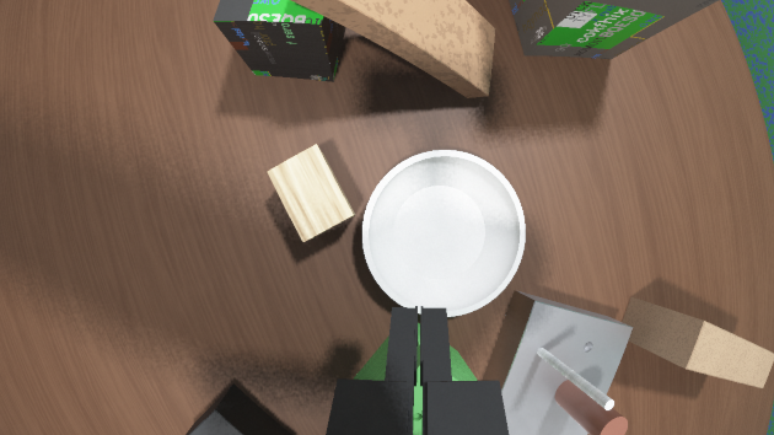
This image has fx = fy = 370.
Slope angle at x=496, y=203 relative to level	50 deg
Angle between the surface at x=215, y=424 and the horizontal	0 deg
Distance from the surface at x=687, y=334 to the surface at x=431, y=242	0.169 m
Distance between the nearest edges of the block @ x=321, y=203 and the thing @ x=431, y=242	0.005 m
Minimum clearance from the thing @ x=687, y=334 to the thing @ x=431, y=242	0.110 m
